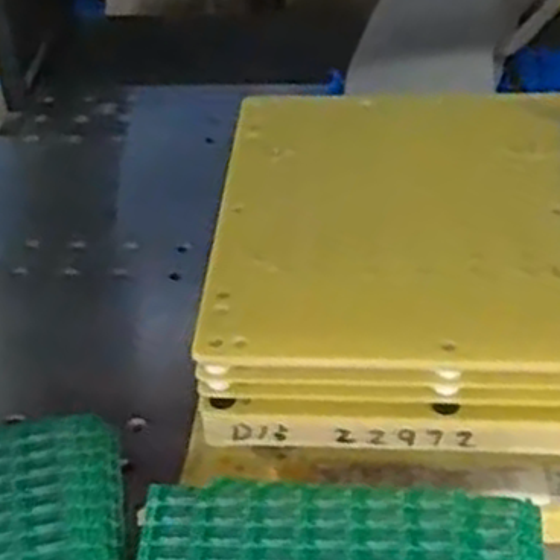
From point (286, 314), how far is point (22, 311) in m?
0.355

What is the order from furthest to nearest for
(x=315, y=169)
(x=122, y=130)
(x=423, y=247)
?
1. (x=122, y=130)
2. (x=315, y=169)
3. (x=423, y=247)

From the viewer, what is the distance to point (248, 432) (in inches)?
17.28

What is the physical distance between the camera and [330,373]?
423mm

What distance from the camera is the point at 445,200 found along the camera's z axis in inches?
19.06

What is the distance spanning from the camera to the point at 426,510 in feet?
1.351

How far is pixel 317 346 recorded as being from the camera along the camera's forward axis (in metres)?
0.427

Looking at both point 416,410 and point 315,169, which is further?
point 315,169

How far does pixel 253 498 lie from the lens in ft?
1.373

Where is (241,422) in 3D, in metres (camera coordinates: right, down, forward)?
(-0.016, 0.058, 0.437)

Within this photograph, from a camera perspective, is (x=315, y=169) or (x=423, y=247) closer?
(x=423, y=247)

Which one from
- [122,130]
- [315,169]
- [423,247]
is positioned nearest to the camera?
[423,247]

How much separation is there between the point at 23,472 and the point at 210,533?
0.272ft

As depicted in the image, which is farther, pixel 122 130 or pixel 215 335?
pixel 122 130

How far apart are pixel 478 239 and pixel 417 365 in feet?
0.234

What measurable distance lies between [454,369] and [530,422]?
4.0cm

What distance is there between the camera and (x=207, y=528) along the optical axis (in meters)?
0.406

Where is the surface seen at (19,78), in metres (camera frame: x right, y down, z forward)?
(-0.174, -0.133, 0.726)

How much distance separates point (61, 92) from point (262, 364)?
16.38 inches

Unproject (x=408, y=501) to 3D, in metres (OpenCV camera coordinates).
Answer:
(0.050, 0.086, 0.415)

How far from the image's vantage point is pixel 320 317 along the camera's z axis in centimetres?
43.5

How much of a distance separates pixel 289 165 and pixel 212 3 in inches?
17.44

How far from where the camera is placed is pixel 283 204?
0.492 m
